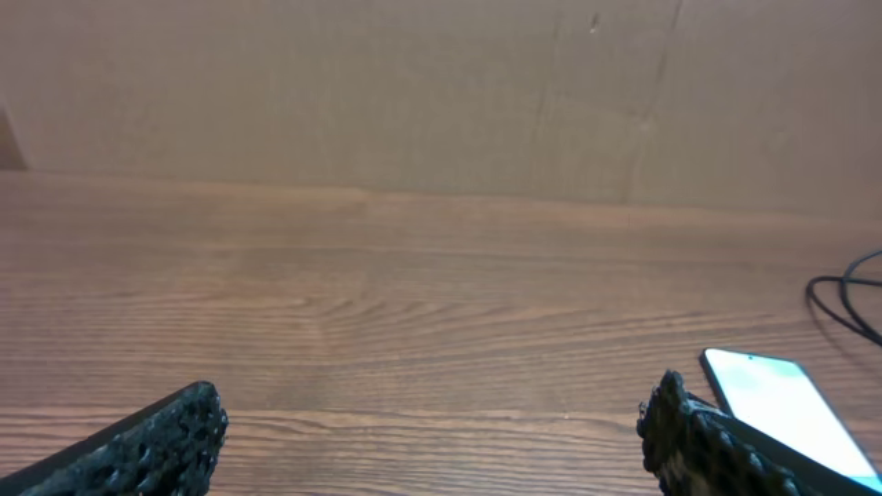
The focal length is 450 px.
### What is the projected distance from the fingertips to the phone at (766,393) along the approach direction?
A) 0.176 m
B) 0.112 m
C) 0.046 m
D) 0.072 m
A)

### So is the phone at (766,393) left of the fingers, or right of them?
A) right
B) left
A)

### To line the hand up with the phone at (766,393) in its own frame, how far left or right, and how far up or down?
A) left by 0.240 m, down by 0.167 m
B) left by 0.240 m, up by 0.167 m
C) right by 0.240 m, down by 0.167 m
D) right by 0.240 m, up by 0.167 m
C)

